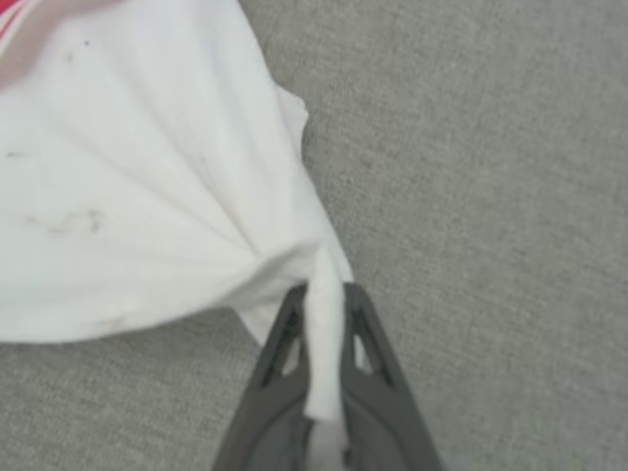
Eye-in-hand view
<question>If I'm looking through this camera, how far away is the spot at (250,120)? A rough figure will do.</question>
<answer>15 centimeters.</answer>
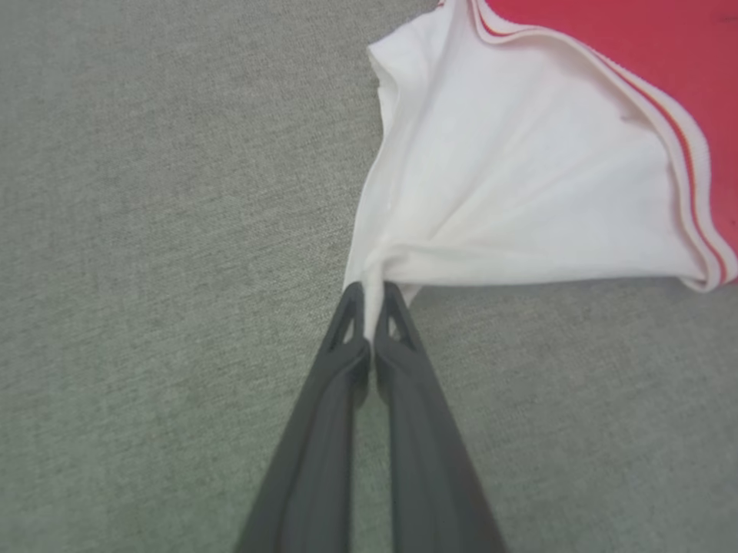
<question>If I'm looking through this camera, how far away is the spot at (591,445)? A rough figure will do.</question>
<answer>11 centimeters.</answer>
